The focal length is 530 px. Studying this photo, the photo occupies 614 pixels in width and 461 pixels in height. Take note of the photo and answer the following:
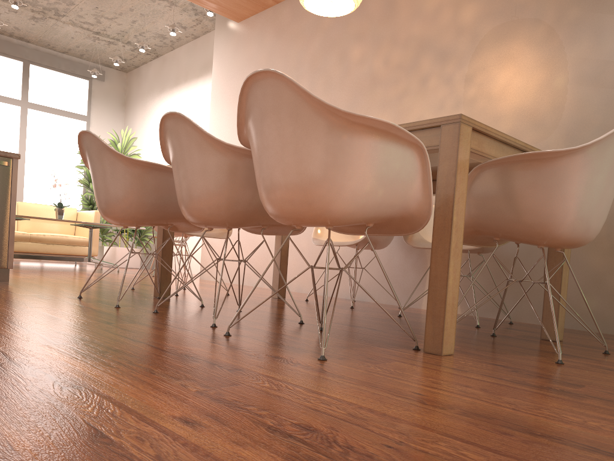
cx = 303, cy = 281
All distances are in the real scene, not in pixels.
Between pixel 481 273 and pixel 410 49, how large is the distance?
1.81 m

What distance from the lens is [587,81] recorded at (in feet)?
10.1

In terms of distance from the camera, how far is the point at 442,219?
1798 millimetres

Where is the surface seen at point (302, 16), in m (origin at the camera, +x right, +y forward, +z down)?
(0.00, 4.93, -2.47)

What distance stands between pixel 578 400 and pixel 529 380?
0.21 meters

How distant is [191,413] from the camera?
95cm

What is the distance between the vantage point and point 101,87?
29.9 ft

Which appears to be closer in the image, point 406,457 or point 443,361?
point 406,457

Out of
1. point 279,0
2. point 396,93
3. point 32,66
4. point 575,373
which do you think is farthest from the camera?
point 32,66

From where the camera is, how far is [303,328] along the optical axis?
7.43 feet

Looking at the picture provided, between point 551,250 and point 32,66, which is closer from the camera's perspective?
point 551,250

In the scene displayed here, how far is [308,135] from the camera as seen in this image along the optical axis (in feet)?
5.26

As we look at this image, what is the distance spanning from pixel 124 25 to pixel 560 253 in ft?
23.2

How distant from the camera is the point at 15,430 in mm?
803

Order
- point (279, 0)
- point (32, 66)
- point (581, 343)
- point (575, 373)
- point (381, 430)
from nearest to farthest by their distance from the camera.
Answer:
point (381, 430)
point (575, 373)
point (581, 343)
point (279, 0)
point (32, 66)

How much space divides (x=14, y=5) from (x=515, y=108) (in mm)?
5632

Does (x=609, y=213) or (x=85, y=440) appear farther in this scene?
(x=609, y=213)

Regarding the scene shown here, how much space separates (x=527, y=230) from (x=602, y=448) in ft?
3.86

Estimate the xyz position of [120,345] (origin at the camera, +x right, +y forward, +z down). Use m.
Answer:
(-0.54, 1.57, 0.19)

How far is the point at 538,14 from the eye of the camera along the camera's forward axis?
3309mm

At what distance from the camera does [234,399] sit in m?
1.06

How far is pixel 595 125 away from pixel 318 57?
8.38 ft

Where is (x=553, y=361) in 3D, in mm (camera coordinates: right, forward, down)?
(868, 1838, 276)
